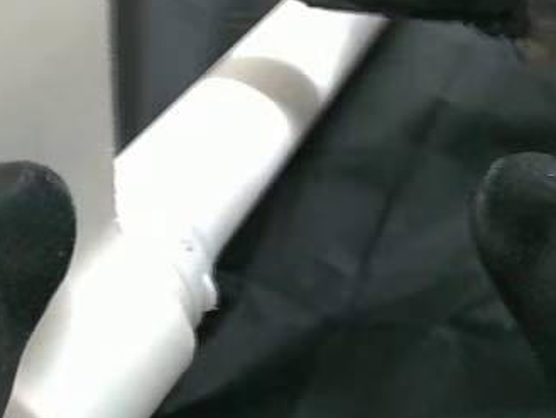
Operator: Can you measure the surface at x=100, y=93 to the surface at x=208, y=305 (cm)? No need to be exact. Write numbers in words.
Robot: seven centimetres
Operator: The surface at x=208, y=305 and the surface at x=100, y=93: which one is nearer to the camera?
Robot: the surface at x=100, y=93
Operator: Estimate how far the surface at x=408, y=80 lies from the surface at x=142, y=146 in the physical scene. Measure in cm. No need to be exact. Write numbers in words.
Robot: twelve centimetres
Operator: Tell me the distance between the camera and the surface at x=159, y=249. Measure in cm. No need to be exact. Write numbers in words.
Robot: fourteen centimetres
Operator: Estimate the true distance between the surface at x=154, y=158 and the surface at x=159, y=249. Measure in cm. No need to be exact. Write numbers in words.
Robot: three centimetres
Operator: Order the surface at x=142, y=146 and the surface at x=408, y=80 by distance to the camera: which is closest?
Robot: the surface at x=142, y=146
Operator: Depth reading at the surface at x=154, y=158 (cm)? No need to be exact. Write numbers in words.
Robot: sixteen centimetres
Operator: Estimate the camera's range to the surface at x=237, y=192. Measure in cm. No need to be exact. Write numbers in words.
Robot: seventeen centimetres
